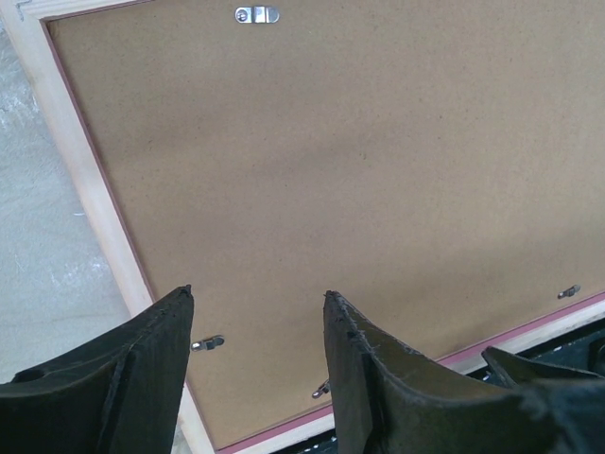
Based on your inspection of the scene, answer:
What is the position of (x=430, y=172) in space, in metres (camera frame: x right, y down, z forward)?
(0.088, -0.037, 0.286)

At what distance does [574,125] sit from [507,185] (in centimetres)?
6.9

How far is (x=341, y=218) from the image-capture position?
0.28 metres

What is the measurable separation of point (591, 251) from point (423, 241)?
0.621 feet

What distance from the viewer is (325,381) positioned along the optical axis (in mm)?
331

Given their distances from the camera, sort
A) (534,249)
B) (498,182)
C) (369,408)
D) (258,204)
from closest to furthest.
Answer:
(369,408) → (258,204) → (498,182) → (534,249)

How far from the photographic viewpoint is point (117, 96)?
0.21 m

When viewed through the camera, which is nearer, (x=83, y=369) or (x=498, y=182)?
(x=83, y=369)

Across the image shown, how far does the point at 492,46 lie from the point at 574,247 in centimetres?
20.6

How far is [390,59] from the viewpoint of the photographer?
0.25m

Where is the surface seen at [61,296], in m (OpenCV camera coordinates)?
(-0.147, 0.042, 0.238)

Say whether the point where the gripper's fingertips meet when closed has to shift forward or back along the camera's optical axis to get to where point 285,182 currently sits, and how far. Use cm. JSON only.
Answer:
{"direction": "forward", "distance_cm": 10.5}

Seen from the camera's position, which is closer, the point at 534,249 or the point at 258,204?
the point at 258,204

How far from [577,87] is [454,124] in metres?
0.11

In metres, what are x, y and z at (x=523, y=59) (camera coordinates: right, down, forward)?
(0.147, -0.112, 0.279)

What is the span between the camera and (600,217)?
368 mm

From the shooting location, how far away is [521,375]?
0.981 ft

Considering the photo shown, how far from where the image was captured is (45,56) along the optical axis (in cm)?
18.1

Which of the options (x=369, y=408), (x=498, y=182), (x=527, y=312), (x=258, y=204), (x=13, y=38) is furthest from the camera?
(x=527, y=312)

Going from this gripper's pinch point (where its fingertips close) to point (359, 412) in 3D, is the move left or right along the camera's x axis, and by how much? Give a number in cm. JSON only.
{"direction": "right", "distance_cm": 2.7}

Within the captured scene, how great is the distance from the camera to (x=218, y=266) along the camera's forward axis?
25.9cm

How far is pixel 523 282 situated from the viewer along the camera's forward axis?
1.190 feet

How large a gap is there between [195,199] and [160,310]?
5.22 inches

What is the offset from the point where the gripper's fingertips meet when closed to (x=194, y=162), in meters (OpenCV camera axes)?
(-0.046, -0.063, 0.083)

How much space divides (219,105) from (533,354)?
0.39 meters

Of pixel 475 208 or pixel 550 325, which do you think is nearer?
pixel 475 208

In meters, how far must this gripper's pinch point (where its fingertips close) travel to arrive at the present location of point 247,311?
0.14
